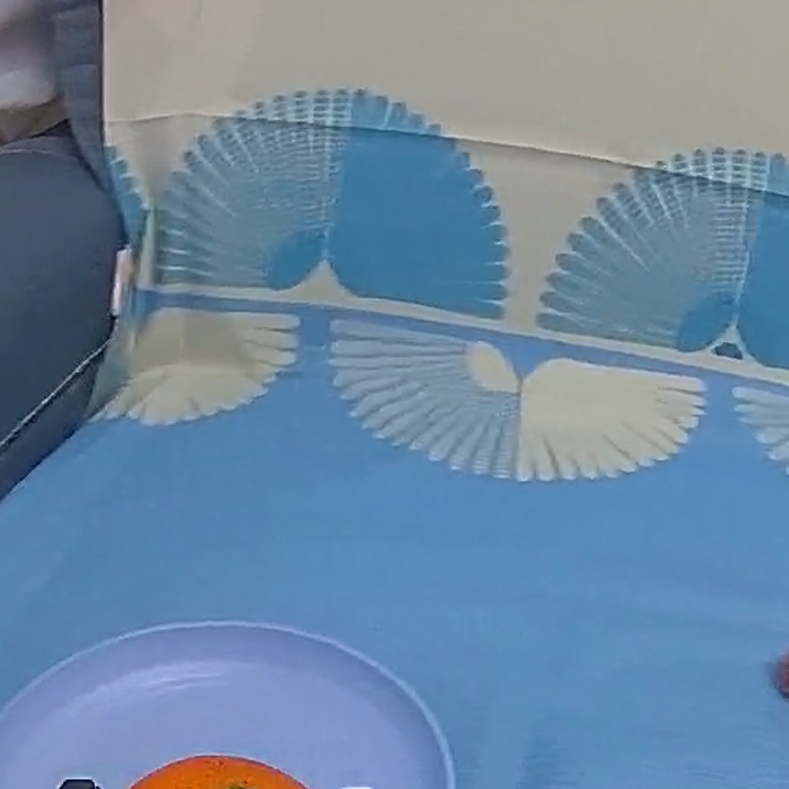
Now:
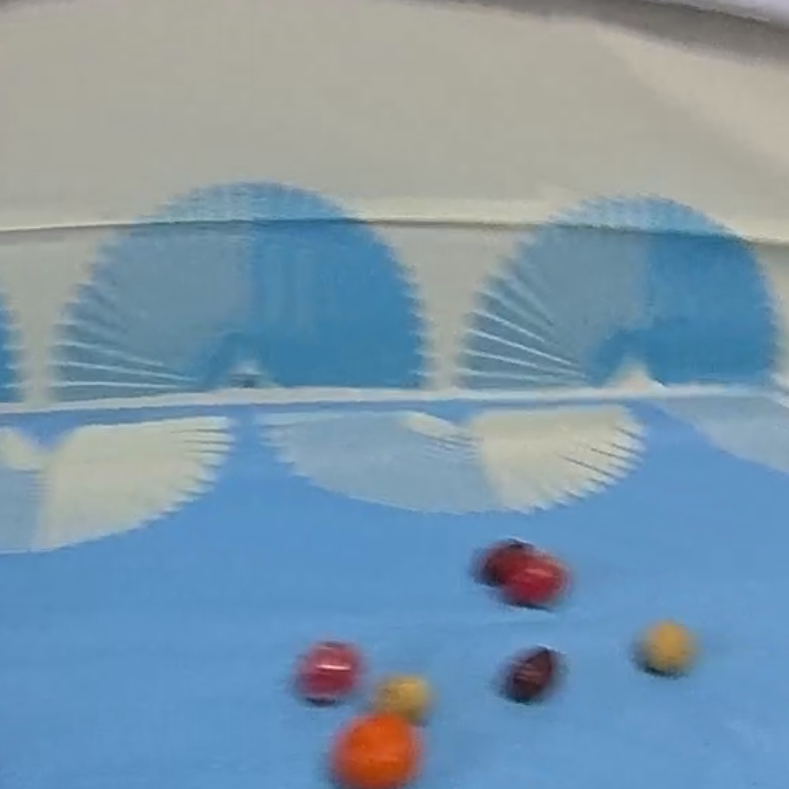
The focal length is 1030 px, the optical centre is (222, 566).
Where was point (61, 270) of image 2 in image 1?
[558, 196]
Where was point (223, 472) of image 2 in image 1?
[696, 436]
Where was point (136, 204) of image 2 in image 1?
[647, 148]
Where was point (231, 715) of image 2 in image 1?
[715, 693]
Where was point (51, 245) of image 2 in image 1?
[556, 170]
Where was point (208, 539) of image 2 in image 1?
[685, 504]
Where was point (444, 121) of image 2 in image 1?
out of view
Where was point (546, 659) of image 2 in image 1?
out of view
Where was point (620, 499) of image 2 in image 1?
out of view
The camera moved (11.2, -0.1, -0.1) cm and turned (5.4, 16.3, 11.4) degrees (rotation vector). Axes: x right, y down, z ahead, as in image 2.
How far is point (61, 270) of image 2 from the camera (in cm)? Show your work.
Match in image 1: (558, 196)
Lens distortion: too large to triangulate
Depth ~ 73.6 cm
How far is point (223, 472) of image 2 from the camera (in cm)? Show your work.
Match in image 1: (696, 436)
Lens distortion: too large to triangulate
Depth ~ 72.1 cm
